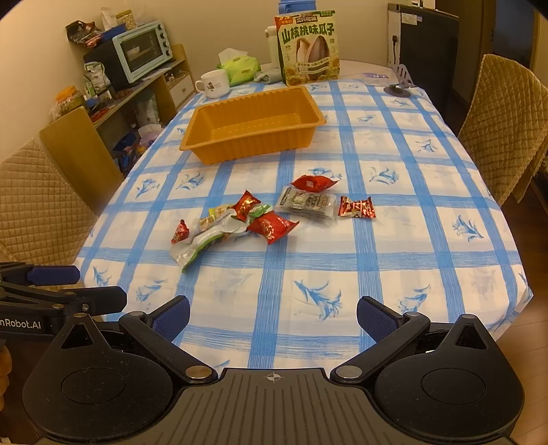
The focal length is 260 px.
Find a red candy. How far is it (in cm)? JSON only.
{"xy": [271, 226], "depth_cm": 33.6}
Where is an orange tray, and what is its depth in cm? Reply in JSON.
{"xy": [273, 121], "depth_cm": 57.3}
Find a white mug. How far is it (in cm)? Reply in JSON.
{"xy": [214, 84], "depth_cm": 70.1}
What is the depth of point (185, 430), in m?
0.04
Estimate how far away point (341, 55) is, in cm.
116.0
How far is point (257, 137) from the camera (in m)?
0.45
